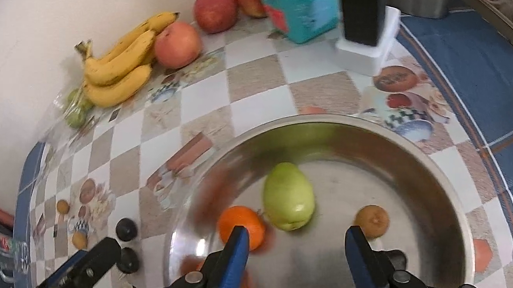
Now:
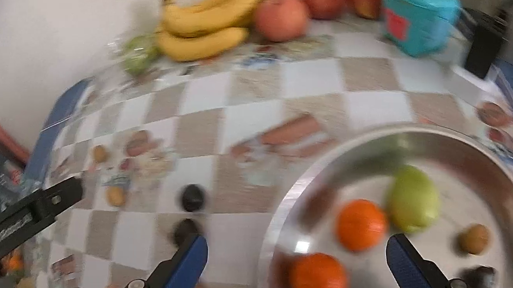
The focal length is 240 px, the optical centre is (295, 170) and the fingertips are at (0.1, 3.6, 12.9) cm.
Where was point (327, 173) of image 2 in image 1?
[204, 187]
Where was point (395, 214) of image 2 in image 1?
[268, 214]
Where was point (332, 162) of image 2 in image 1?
[205, 177]
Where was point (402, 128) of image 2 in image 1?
[267, 127]
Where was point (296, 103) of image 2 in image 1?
[192, 125]
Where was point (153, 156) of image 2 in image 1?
[99, 200]
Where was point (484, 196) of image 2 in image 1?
[380, 174]
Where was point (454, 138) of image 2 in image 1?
[327, 122]
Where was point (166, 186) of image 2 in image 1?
[110, 223]
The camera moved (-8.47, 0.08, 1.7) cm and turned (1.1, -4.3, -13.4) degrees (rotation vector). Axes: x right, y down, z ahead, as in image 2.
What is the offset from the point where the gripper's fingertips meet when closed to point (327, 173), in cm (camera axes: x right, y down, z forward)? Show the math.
Match in image 1: (204, 187)
Lens distortion: small
With the camera's turn undone = (204, 187) rotated by (-1.1, 4.3, 13.4) degrees = (222, 172)
Disparity in x = 222 − 327 = -105 px
Pixels from centre = 222 − 295 = -73 px
Depth = (focal length × move right − pixels from centre × move ahead) ÷ disparity = (240 × (-8.47) − (-73) × 1.7) ÷ (-105) = (-2032.8 − (-124.1)) ÷ (-105) = -1908.7 ÷ (-105) = 18.2 cm
Right of the camera = (x − centre x) × depth ÷ focal length = (327 − 295) × 18.2 ÷ 240 = 2.4 cm
Down from the camera = (y − centre y) × depth ÷ focal length = (173 − 170) × 18.2 ÷ 240 = 0.2 cm
From the fingertips = (right, down, depth) − fingertips = (2.4, 0.2, 18.2) − (0.1, 3.6, 12.9) = (2.3, -3.4, 5.3) cm
Between the fingers? no
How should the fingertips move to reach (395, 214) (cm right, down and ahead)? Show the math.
Match in image 1: (268, 214)
Lens distortion: too large to triangulate
Depth ≈ 15.4 cm
Right of the camera ≈ 7.0 cm
Down from the camera ≈ 3.0 cm
From the fingertips = (right, down, depth) − fingertips = (7.0, 3.0, 15.4) − (0.1, 3.6, 12.9) = (6.9, -0.6, 2.5) cm
Between the fingers? no
